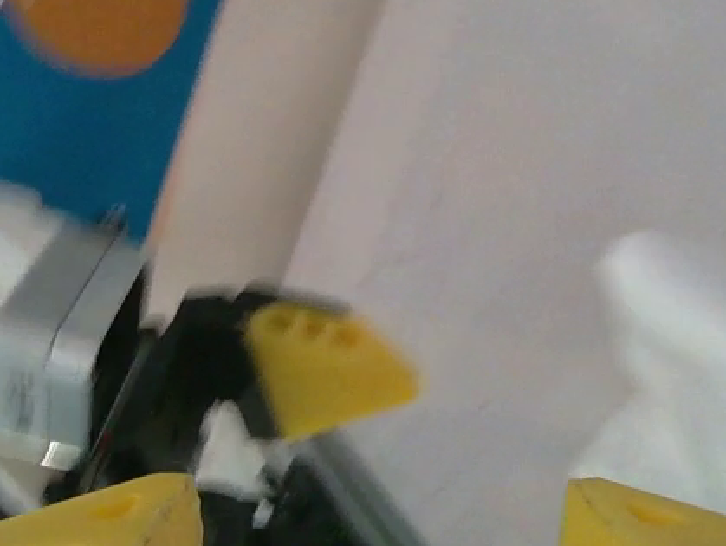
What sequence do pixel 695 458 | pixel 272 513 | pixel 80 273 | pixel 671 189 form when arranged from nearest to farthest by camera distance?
pixel 80 273 < pixel 695 458 < pixel 671 189 < pixel 272 513

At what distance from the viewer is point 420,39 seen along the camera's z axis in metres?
0.56

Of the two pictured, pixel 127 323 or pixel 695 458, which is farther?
pixel 695 458

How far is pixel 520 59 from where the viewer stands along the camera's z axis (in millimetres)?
446

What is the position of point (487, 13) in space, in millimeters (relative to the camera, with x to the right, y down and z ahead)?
(90, -188, 488)

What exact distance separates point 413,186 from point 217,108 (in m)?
0.24

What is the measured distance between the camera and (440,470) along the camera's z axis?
424 mm

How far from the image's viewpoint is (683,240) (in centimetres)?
31.5

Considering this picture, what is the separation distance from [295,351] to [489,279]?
21.7 cm

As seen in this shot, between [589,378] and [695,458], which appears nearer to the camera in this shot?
[695,458]

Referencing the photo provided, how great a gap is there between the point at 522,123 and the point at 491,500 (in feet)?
0.75

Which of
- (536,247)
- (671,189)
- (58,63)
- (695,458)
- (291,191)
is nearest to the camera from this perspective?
(695,458)

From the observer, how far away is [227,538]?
16.40 inches

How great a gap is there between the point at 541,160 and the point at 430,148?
122mm

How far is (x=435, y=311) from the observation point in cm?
46.3

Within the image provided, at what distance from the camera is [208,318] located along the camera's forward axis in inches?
9.13

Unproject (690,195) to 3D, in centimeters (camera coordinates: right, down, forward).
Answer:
(15.5, -3.7, 31.8)

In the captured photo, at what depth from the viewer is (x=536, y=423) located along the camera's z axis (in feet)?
1.20

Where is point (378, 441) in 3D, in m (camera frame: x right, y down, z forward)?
(0.011, 0.120, 0.487)

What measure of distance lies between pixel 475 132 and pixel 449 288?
110 millimetres

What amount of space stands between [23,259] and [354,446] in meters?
0.39

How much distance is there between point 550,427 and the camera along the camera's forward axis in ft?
1.17

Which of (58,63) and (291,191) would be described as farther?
(291,191)
